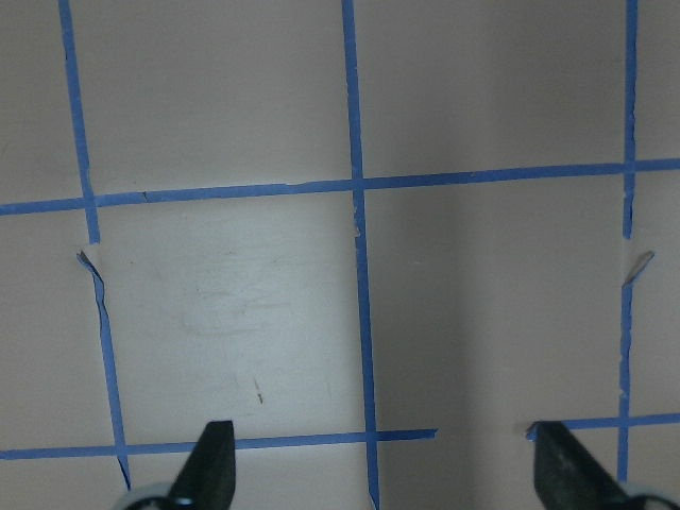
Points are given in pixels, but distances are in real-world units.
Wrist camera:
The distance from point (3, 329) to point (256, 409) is 24.7 cm.
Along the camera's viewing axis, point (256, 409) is 47.0 cm out.
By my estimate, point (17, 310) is 45.6 cm from the camera.
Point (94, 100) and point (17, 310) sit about 20.7 cm from each other.
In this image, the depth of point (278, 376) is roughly 46.5 cm.
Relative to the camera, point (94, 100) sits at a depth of 42.9 cm.
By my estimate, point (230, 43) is 42.1 cm from the camera.
